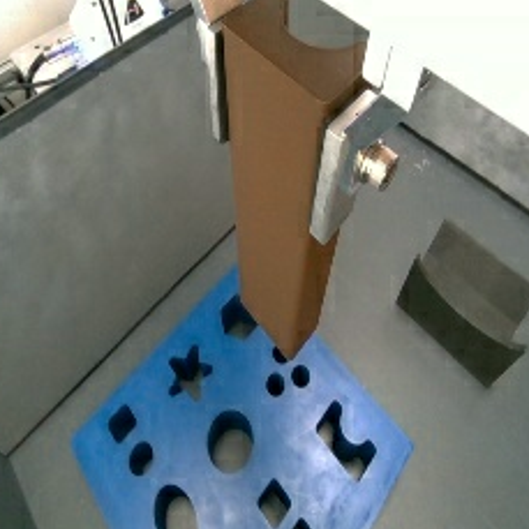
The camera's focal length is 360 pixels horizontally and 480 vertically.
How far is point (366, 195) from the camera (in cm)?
53.9
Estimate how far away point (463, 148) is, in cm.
55.0
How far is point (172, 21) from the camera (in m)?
0.49
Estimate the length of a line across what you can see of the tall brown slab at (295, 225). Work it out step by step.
True size ≈ 14.3 cm
Opposite edges: (295, 38), (295, 352)
Size in the image = 352 - 38 = 314 px
